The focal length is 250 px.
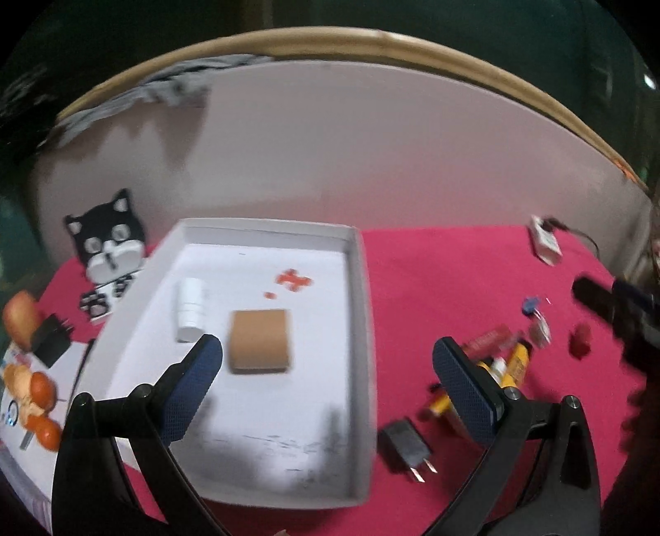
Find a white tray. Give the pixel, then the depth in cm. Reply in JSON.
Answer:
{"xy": [363, 289], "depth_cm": 24.8}

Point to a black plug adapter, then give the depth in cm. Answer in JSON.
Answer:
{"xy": [406, 447], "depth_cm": 15.0}

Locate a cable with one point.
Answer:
(576, 232)

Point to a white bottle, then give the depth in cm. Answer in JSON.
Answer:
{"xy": [191, 310], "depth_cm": 21.7}

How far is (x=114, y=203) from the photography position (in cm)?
24.2

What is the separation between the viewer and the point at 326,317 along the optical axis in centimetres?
26.4

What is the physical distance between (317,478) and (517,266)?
40.1cm

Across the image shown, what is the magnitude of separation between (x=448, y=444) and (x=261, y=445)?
154mm

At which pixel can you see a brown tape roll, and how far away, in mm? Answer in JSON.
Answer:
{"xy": [259, 345], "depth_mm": 188}

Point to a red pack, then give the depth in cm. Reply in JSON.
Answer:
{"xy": [493, 340], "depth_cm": 22.3}

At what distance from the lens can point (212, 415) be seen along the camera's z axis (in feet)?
0.571

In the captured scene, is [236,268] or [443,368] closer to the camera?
[443,368]

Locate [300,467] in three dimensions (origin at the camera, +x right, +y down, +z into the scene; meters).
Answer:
(-0.020, 0.151, 0.151)

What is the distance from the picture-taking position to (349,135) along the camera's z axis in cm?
29.3

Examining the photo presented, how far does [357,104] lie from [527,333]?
35.5 cm

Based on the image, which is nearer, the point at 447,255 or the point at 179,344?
the point at 179,344

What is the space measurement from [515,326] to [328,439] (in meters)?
0.252

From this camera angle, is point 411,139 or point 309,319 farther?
point 411,139

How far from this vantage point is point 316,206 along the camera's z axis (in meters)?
0.356

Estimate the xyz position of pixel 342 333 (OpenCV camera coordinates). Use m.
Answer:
(0.017, 0.064, 0.251)

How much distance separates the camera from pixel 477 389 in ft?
0.223

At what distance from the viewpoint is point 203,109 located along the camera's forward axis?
0.240 m

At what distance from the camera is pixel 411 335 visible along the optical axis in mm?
247
